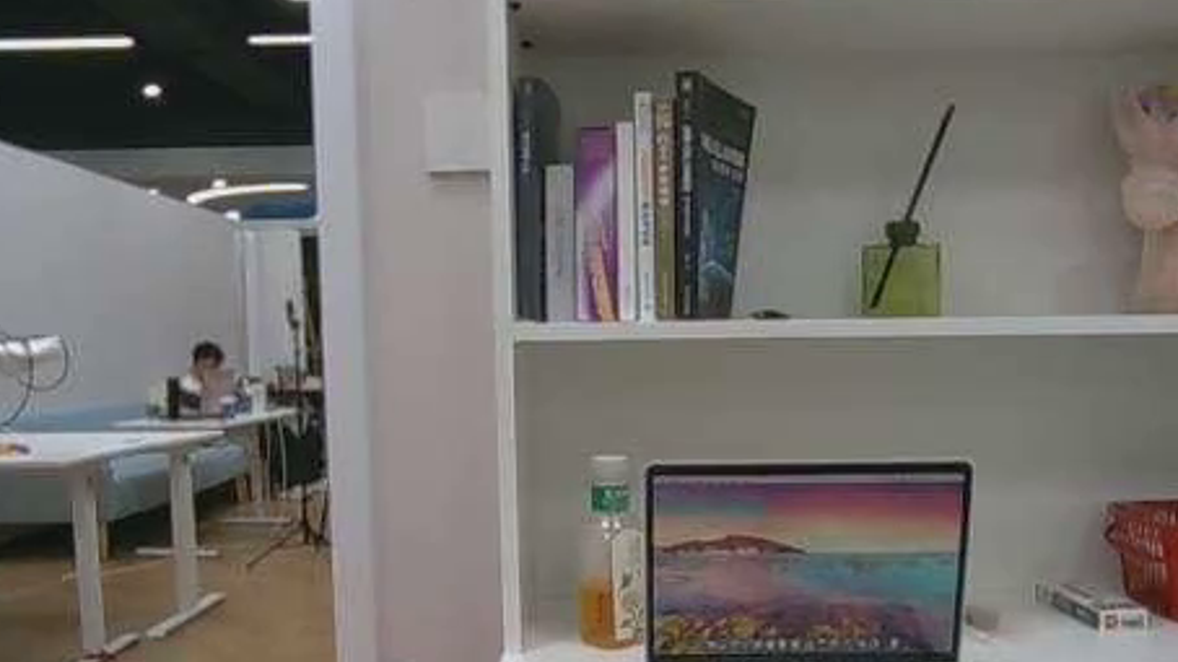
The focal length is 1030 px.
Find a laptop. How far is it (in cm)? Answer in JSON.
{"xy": [800, 580], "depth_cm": 95.9}
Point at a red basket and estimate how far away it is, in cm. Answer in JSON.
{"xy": [1168, 541], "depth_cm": 113.5}
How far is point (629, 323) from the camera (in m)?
1.030
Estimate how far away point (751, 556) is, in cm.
95.6
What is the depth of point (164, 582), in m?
4.541
